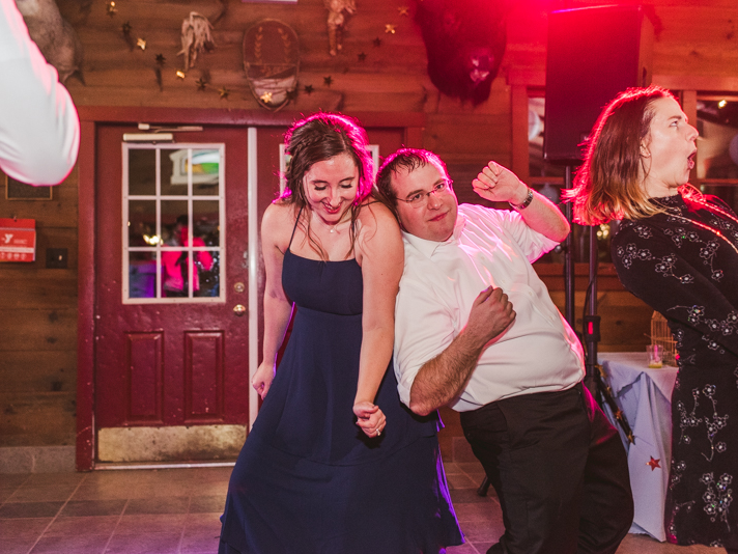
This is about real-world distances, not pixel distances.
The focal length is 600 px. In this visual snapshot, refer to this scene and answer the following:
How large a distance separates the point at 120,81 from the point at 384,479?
317 centimetres

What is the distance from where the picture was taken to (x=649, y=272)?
1.45m

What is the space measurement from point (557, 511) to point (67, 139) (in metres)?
1.34

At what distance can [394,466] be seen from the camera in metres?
1.57

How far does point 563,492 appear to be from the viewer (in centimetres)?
151

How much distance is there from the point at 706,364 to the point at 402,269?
755 millimetres

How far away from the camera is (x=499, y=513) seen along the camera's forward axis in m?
2.98

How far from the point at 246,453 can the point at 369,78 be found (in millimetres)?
2856

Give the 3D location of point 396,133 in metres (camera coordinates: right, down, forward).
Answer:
(0.18, -0.94, 3.96)

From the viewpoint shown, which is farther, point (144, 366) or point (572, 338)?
point (144, 366)

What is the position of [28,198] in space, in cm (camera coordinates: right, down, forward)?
(-205, -47, 364)

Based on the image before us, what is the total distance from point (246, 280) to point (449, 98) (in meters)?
1.76

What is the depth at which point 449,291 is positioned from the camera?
5.14 feet

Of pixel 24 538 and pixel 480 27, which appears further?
pixel 480 27

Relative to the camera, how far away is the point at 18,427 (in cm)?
367

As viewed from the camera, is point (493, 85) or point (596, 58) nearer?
point (596, 58)

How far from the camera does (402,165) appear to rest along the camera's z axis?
1.67 metres

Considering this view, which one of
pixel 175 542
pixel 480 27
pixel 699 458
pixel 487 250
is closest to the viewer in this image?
pixel 699 458

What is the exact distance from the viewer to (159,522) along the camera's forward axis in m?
2.89

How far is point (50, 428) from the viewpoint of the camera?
3.69 metres

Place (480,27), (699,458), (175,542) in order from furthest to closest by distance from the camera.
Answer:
(480,27), (175,542), (699,458)

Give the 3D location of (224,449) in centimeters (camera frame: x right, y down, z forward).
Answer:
(-91, 109, 380)

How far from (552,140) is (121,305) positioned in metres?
2.72
